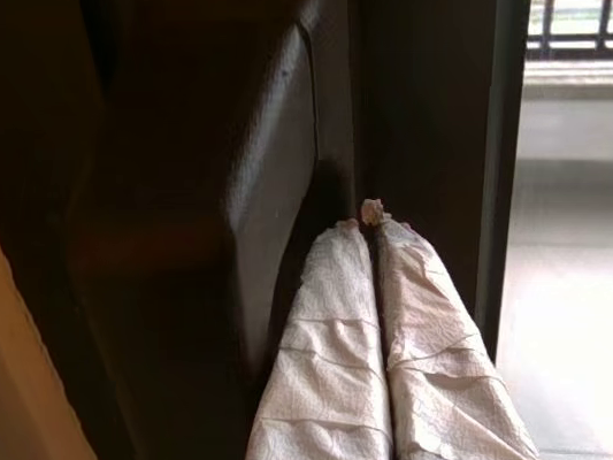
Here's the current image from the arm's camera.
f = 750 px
Which one is less deep in the scene, pixel (602, 194) or pixel (600, 308)? Answer in JSON.
Answer: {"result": "pixel (600, 308)"}
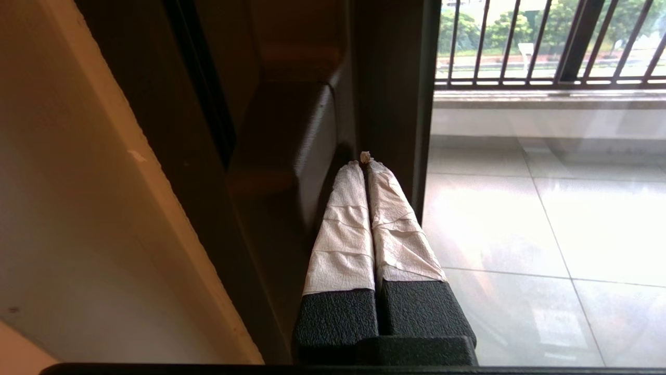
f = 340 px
Which one is less deep in the scene, pixel (559, 273) or pixel (513, 116)? Answer in JSON.
Answer: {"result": "pixel (559, 273)"}
